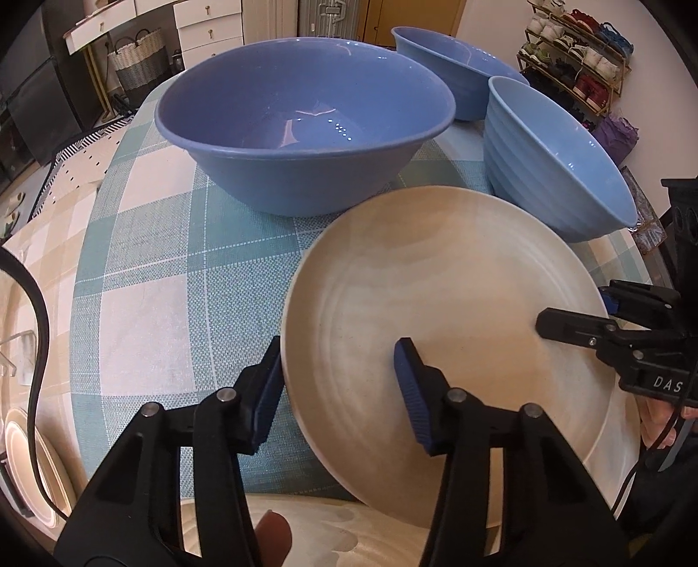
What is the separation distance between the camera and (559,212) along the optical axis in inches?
6.51

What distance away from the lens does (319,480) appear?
125mm

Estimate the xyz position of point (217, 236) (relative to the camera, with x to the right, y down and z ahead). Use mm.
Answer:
(-98, -29, 192)

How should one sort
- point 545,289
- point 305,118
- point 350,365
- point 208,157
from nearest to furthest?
point 208,157 < point 350,365 < point 545,289 < point 305,118

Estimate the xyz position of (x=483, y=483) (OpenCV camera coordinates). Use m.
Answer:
(0.034, 0.051, 0.043)

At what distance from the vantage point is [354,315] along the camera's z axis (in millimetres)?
148

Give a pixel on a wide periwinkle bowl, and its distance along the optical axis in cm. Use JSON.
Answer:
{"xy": [305, 130], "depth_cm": 23.2}

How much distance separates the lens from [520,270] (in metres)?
0.177

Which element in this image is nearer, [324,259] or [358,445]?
[358,445]

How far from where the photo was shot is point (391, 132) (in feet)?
0.674

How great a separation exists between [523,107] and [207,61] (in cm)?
33.5

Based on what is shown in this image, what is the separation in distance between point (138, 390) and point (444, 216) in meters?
0.254

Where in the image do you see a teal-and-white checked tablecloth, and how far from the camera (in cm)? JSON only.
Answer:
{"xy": [145, 262], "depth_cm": 17.6}

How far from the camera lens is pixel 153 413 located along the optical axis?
0.206 ft

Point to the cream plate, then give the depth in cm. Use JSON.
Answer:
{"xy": [445, 323], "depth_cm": 16.0}

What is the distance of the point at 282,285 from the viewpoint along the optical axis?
0.589 feet

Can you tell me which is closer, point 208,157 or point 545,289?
point 208,157

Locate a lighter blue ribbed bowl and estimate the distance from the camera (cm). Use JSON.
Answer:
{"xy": [554, 169], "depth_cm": 14.0}

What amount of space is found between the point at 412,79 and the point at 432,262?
154 mm

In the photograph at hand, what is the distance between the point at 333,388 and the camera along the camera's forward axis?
0.403ft

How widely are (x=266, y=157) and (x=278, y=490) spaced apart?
180mm
